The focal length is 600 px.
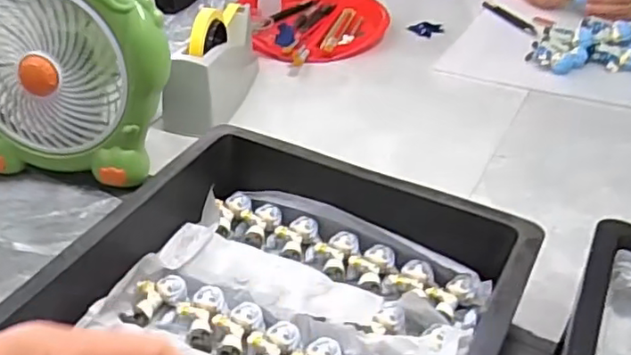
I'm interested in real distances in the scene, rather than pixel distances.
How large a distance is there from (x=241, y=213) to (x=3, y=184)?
287 millimetres

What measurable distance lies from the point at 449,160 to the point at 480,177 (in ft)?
0.14

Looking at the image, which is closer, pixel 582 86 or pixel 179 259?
pixel 179 259

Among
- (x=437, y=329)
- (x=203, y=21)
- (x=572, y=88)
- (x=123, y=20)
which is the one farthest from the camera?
(x=572, y=88)

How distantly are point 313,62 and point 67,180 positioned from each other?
411 millimetres

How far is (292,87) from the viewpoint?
85.0cm

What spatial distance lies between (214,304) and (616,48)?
693mm

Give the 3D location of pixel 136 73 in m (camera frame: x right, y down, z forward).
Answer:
(-0.176, -0.103, 0.578)

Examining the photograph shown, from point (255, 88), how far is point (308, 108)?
82 millimetres

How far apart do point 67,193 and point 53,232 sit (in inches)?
2.47

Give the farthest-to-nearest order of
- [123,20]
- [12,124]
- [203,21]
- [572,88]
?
1. [572,88]
2. [203,21]
3. [12,124]
4. [123,20]

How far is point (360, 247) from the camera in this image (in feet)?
1.87

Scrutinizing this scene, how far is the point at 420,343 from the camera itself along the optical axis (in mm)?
477

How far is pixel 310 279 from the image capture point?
515 mm

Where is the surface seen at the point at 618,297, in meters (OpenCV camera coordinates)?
(0.239, 0.099, 0.532)

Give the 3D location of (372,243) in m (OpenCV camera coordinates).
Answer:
(0.049, 0.062, 0.567)

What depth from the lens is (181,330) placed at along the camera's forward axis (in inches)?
19.30

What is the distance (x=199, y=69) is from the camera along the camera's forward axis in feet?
2.31

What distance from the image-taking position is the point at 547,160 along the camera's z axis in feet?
2.46

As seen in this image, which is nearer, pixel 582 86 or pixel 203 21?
pixel 203 21

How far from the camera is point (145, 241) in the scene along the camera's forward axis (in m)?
0.55

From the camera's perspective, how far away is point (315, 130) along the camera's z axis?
773 mm
